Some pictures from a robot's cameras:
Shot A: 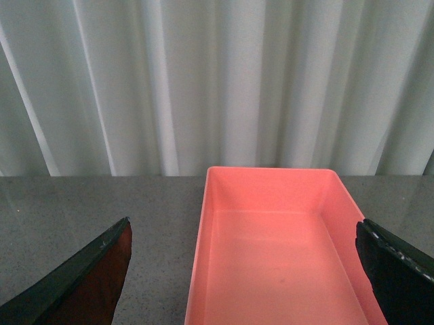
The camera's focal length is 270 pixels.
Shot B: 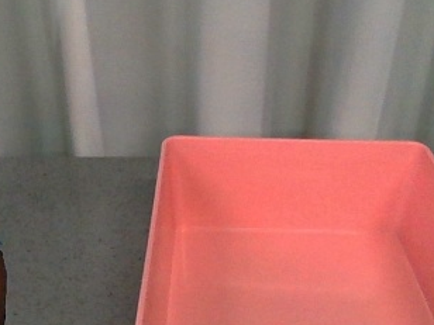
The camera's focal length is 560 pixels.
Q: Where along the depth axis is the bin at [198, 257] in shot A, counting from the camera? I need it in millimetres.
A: About 334 millimeters
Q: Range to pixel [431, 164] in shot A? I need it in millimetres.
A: About 673 millimeters
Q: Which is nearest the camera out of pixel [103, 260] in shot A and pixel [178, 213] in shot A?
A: Pixel [103, 260] in shot A
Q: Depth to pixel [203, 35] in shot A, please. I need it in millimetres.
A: About 544 millimeters
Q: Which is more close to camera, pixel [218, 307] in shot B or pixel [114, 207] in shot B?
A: Pixel [218, 307] in shot B
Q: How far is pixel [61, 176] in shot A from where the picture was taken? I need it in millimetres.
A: About 678 millimeters
